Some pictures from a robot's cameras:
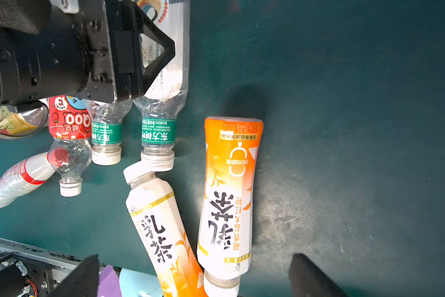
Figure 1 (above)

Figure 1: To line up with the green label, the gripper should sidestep left.
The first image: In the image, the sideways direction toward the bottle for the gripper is left.
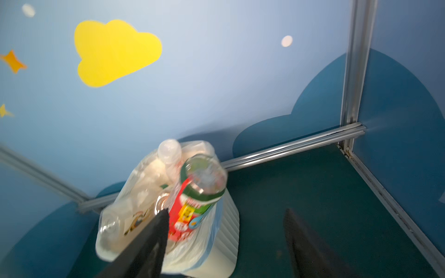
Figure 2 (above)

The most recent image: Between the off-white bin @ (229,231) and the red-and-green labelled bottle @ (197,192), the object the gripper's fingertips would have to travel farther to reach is the off-white bin.
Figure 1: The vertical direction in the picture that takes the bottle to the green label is up.
